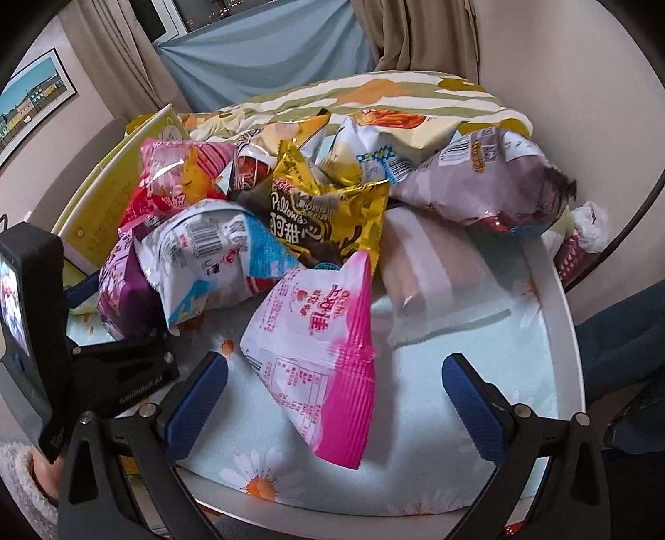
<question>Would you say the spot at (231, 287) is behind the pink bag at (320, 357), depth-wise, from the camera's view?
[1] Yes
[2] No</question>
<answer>1</answer>
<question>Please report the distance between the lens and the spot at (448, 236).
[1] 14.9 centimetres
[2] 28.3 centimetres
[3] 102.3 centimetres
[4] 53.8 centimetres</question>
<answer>1</answer>
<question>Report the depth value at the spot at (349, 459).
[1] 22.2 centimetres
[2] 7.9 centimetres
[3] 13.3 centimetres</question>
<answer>2</answer>
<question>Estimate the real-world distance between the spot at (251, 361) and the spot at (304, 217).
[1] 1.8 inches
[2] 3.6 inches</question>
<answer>2</answer>
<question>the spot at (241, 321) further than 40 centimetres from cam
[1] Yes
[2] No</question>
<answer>2</answer>
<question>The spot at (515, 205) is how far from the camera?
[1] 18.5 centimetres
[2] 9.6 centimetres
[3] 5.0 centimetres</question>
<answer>2</answer>
